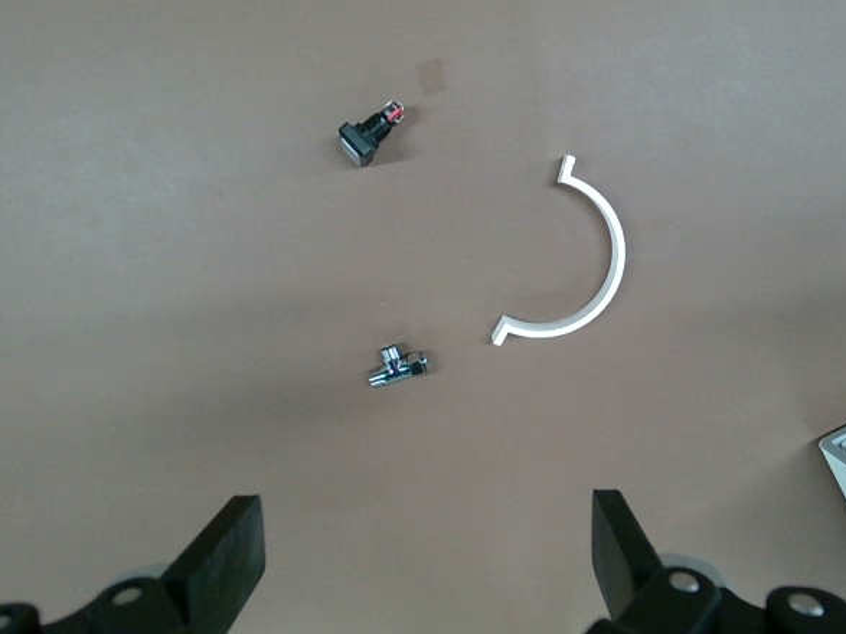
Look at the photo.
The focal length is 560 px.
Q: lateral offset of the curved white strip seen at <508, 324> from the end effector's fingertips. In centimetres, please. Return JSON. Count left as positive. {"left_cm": -5.1}
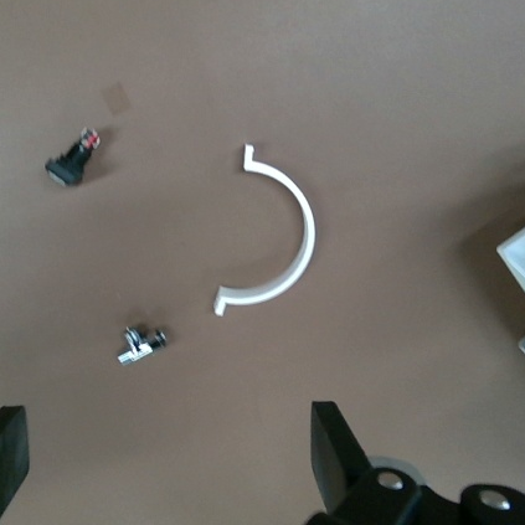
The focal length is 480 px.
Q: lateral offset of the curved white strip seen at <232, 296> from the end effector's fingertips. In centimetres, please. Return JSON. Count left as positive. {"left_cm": -4.4}
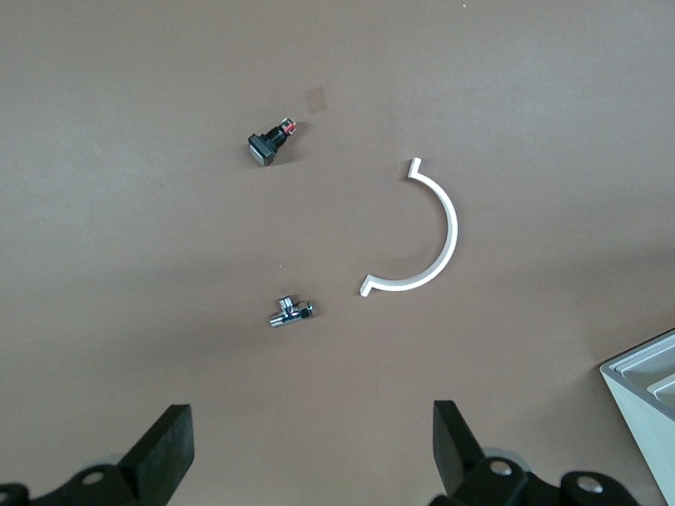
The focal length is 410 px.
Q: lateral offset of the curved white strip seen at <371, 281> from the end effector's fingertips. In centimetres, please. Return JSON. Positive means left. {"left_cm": -5.1}
